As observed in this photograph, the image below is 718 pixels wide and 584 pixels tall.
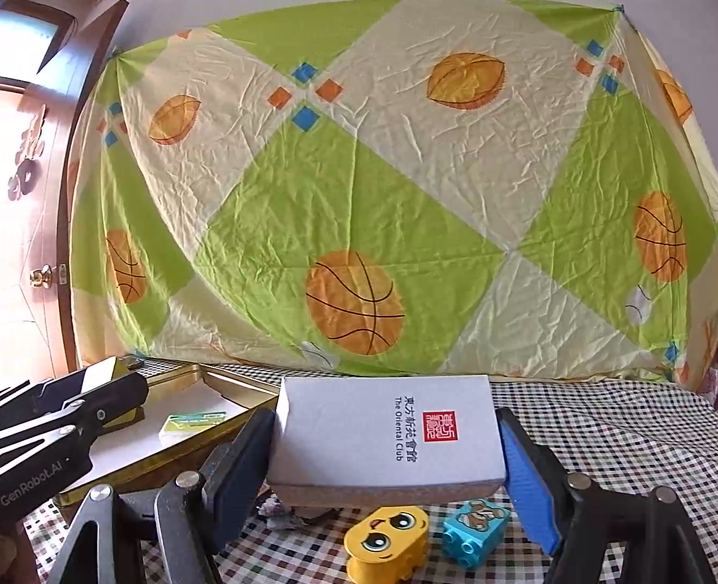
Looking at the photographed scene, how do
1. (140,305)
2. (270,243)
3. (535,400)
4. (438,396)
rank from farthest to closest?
(140,305)
(270,243)
(535,400)
(438,396)

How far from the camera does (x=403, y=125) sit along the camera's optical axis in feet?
1.550

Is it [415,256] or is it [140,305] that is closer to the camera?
[415,256]

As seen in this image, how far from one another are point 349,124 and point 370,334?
13.29 inches

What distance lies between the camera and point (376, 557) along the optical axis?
0.143m

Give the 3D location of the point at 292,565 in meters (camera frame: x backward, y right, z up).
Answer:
(-0.161, -0.048, -0.178)

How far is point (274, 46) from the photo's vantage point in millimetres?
498

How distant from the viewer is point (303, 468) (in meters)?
0.089

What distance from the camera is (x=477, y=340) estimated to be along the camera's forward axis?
47.6 cm

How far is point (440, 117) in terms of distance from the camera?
461mm

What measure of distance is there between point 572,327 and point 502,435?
453 mm

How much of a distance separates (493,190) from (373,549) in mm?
473

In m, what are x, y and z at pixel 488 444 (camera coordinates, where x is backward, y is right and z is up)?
(-0.090, 0.040, -0.047)

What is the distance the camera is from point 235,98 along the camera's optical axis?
51.7 cm

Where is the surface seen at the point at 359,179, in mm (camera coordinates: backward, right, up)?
(-490, -1, 172)

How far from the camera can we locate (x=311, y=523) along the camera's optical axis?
20.1cm

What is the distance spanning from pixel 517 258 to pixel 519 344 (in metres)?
0.133

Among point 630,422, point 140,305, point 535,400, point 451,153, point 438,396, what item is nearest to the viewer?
point 438,396

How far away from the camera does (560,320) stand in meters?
0.445

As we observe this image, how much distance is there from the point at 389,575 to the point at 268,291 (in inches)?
17.96

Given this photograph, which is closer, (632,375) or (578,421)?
(578,421)

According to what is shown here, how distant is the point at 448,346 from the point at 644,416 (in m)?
0.322

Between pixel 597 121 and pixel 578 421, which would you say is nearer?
pixel 578 421
